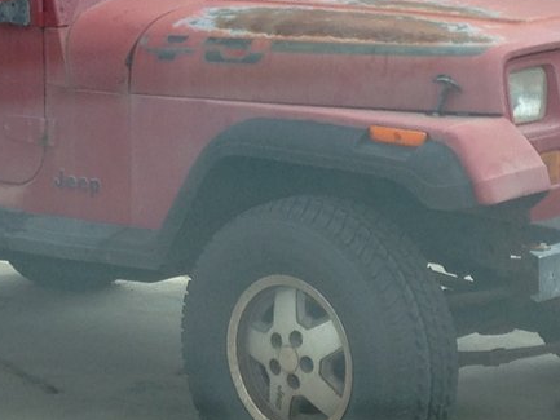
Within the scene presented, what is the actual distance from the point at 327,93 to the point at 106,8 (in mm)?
909

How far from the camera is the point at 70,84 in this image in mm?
5380

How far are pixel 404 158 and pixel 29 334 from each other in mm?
2728

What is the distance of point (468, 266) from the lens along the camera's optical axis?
5041mm

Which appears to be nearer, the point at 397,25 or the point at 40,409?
the point at 397,25

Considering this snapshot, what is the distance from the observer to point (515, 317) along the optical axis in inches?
198

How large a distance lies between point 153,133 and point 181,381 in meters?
1.30

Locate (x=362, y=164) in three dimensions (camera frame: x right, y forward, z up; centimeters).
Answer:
(22, 467, 12)

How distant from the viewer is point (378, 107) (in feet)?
15.7

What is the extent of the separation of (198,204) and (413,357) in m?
0.87

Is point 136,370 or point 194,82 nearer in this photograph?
point 194,82

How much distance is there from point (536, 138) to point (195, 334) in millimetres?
1086

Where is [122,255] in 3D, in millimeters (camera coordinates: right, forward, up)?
(-460, 5245, -132)

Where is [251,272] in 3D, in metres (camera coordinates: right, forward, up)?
(-0.08, 4.87, -0.17)

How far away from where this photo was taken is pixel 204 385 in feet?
16.5

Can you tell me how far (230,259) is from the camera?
16.1 feet

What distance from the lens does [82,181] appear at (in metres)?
5.40

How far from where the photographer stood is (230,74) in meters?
5.02

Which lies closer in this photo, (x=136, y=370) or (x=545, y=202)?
(x=545, y=202)

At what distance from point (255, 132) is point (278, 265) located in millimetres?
378

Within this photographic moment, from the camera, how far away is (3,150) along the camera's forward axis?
5597 mm
